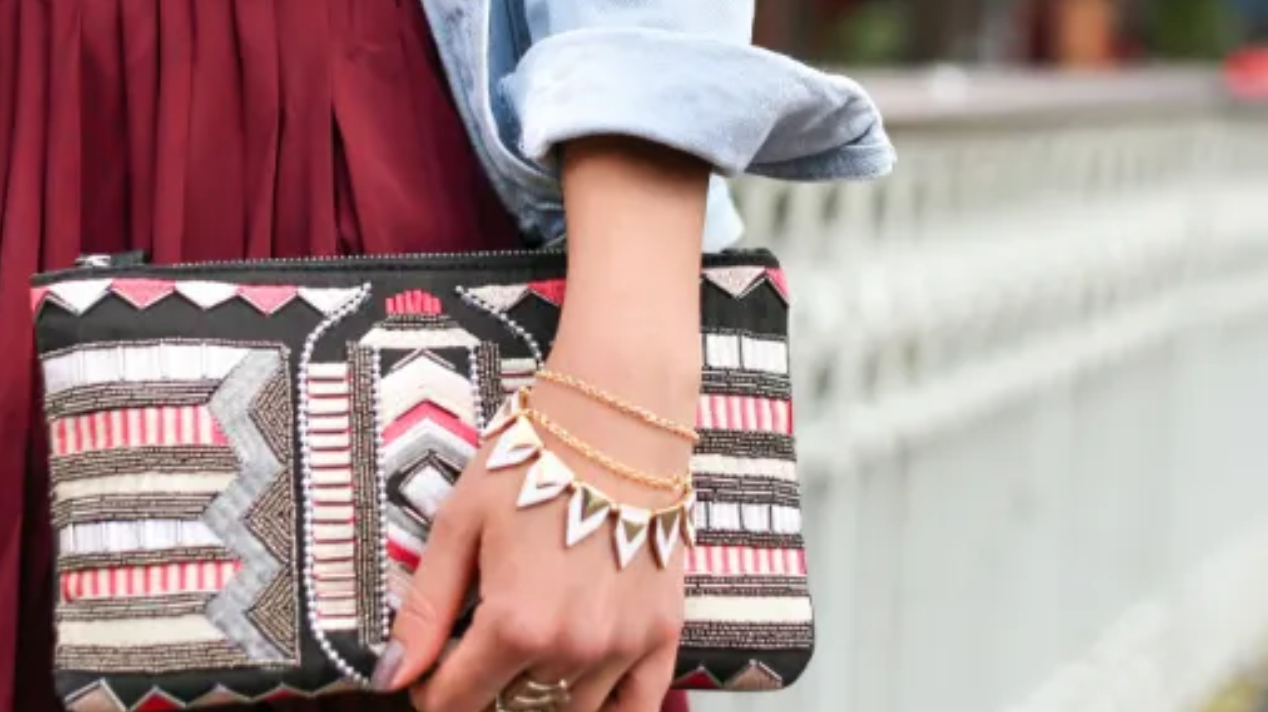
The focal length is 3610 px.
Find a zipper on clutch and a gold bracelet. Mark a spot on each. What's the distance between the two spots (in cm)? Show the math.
Zipper on clutch: pixel (347, 261), depth: about 131.5 cm
Gold bracelet: pixel (585, 495), depth: about 127.2 cm
Difference across the image: about 11.9 cm
Depth difference = 131.5 - 127.2 = 4.3 cm
Distance = sqrt(difference across the image^2 + depth difference^2) = sqrt(11.9^2 + 4.3^2) = 12.7 cm
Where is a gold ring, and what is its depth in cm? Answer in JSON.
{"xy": [530, 703], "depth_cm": 129.3}
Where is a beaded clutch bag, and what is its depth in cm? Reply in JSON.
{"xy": [349, 465], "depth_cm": 130.9}
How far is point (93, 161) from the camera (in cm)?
136.3
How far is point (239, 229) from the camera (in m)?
1.359
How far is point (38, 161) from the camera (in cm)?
134.7
